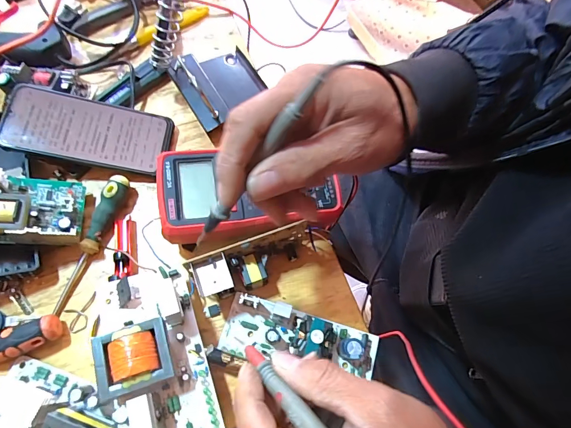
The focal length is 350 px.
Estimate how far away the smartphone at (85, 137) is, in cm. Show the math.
Edge pixels: (4, 108), (168, 150)
Physical size across the line of sight: about 18.7 cm
Size in pixels = sqrt((168 - 4)^2 + (150 - 108)^2) = 169 px
Distance from the camera = focal length * physical size / size in pixels = 350 * 18.7 / 169 = 38.7 cm
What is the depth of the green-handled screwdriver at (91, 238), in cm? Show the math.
Edge pixels: (116, 174), (59, 317)
Physical size across the line of sight: about 15.6 cm
Size in pixels = sqrt((116 - 59)^2 + (317 - 174)^2) = 154 px
Distance from the camera = focal length * physical size / size in pixels = 350 * 15.6 / 154 = 35.5 cm
